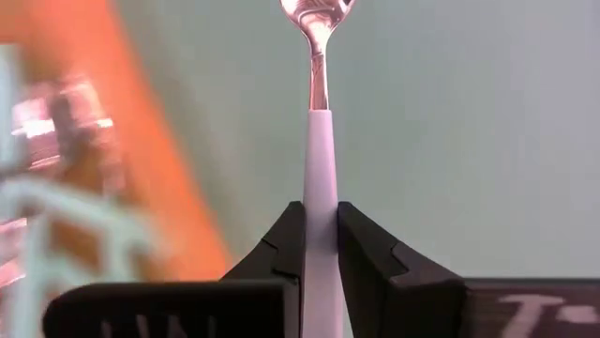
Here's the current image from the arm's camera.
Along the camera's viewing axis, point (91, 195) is 203 millimeters out.
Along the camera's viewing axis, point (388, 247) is 72 millimeters out.
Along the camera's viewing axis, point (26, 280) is 195 millimeters out.
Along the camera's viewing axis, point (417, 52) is 186 millimeters out.
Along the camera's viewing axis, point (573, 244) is 196 millimeters out.
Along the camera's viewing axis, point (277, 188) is 200 millimeters out.
